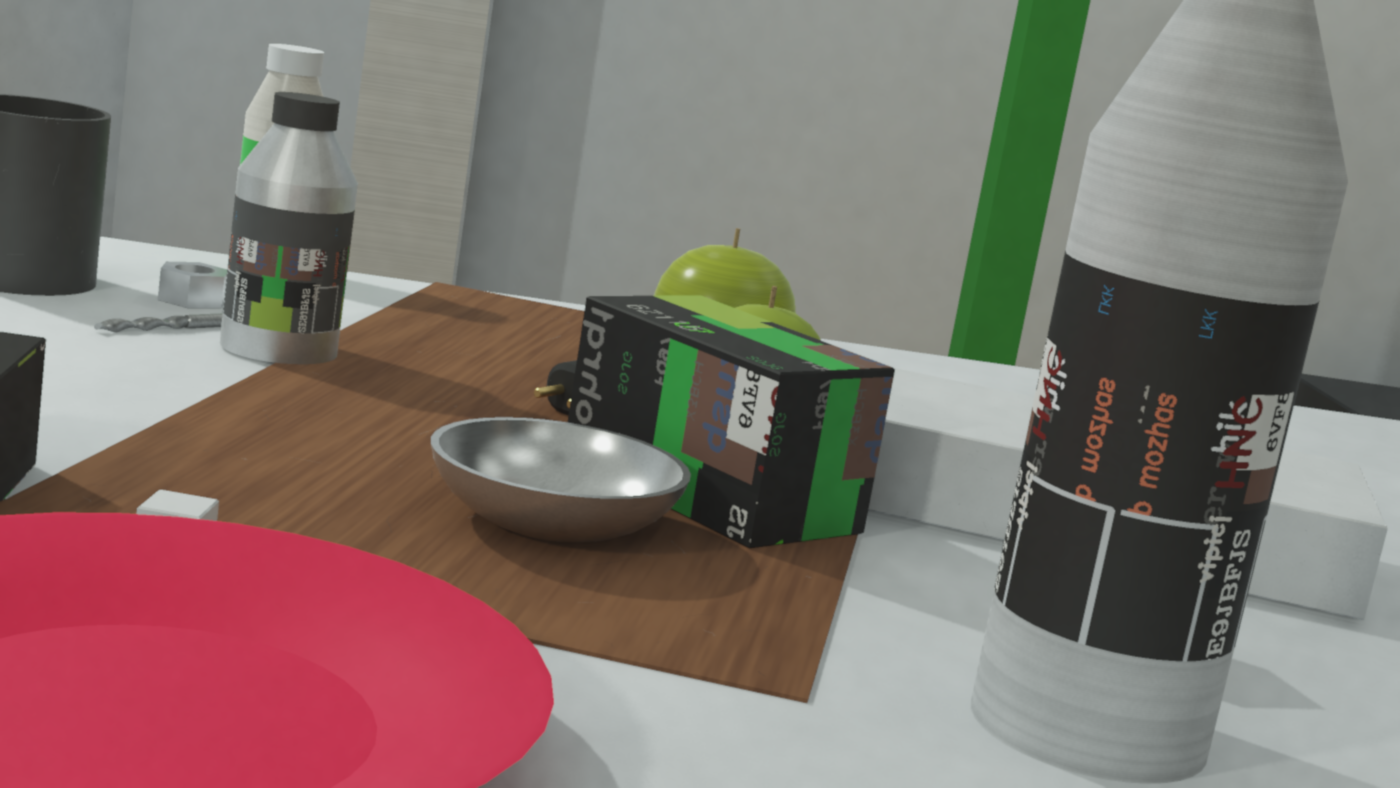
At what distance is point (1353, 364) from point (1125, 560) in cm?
315.5

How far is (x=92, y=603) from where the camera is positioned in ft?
1.842

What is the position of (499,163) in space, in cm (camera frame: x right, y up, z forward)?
(-43.3, 49.8, 412.3)

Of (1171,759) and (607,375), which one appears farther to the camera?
(607,375)

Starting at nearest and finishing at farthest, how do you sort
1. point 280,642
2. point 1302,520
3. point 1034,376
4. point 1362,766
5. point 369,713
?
point 369,713
point 280,642
point 1362,766
point 1302,520
point 1034,376

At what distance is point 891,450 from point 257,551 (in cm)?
30.3

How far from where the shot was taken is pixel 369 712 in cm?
52.7

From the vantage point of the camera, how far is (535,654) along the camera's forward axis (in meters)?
0.538

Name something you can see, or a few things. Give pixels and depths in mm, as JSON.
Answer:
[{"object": "bowl", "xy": [558, 470], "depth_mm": 756}, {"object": "box", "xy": [738, 413], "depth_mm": 732}]

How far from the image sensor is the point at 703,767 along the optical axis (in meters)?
0.537

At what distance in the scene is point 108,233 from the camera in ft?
14.863

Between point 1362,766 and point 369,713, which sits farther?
point 1362,766

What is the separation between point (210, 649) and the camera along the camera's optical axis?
551mm

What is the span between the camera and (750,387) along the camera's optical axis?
727mm

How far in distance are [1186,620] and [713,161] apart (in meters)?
3.416

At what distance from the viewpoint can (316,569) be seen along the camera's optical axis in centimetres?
58.9

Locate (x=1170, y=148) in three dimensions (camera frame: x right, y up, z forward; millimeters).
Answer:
(133, 69, 539)

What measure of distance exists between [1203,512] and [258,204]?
485 mm
